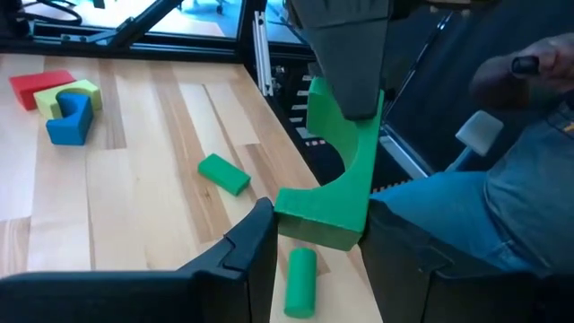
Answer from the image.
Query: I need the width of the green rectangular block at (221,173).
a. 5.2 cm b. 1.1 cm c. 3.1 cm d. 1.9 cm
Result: c
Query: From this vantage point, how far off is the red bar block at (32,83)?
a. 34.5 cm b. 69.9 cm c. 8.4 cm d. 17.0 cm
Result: a
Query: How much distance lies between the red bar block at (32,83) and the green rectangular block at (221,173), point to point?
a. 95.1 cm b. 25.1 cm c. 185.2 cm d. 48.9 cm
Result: b
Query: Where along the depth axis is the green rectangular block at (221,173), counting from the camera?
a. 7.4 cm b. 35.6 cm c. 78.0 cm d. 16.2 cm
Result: b
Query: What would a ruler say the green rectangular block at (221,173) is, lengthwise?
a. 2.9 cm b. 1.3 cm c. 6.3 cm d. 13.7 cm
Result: c
